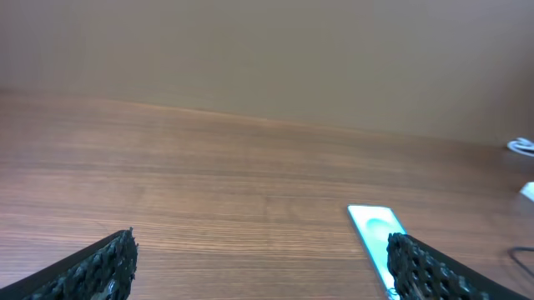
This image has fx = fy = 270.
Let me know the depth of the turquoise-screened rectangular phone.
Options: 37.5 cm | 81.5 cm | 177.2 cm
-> 37.5 cm
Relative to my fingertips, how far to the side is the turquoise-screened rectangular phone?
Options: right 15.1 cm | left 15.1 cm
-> right 15.1 cm
